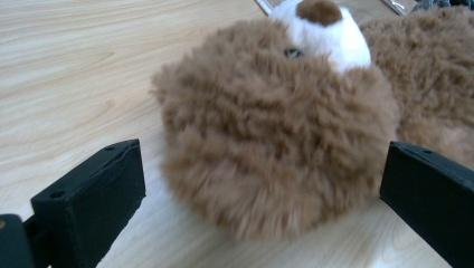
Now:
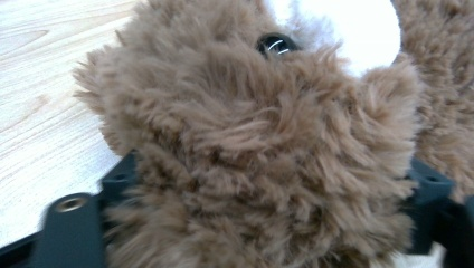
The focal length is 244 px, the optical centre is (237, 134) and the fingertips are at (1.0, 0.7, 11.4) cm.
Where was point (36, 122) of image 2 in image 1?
[105, 120]
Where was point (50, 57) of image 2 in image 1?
[115, 72]
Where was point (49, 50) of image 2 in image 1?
[114, 67]
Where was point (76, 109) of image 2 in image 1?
[135, 112]
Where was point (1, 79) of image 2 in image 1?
[80, 87]
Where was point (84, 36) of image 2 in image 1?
[140, 57]
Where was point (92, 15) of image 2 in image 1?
[146, 42]
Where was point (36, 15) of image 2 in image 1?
[104, 40]
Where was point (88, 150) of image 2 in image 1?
[145, 142]
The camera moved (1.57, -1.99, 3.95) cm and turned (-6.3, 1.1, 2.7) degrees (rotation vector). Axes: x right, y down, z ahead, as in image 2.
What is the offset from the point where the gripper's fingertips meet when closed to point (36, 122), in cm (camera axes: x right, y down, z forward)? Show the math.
Match in image 1: (105, 120)
Lens distortion: small
Without the rotation = (105, 120) rotated by (6.3, -1.1, -2.7) degrees = (96, 99)
Parallax in x = 96 - 36 = 60 px
Pixels from centre = 96 - 237 = -141 px
Depth = (focal length * move right - pixels from centre * move ahead) / parallax = (244 * 1.57 - (-141) * 3.95) / 60 = (383.08 - (-556.95)) / 60 = 940.03 / 60 = 15.7 cm
Right of the camera ≈ -13.1 cm
Down from the camera ≈ -0.8 cm
Offset = (right, down, depth) - fingertips = (-13.1, -0.8, 15.7) - (1.0, 0.7, 11.4) = (-14.1, -1.5, 4.3) cm
Would the fingertips close on that exact spot? no
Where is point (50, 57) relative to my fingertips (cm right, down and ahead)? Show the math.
Match in image 1: (115, 72)
Lens distortion: small
Without the rotation = (115, 72) rotated by (6.3, -1.1, -2.7) degrees = (101, 48)
Parallax in x = 101 - 50 = 51 px
Pixels from centre = 101 - 237 = -136 px
Depth = (focal length * move right - pixels from centre * move ahead) / parallax = (244 * 1.57 - (-136) * 3.95) / 51 = (383.08 - (-537.2)) / 51 = 920.28 / 51 = 18.0 cm
Right of the camera ≈ -13.9 cm
Down from the camera ≈ -5.8 cm
Offset = (right, down, depth) - fingertips = (-13.9, -5.8, 18.0) - (1.0, 0.7, 11.4) = (-14.9, -6.5, 6.6) cm
Would the fingertips close on that exact spot? no
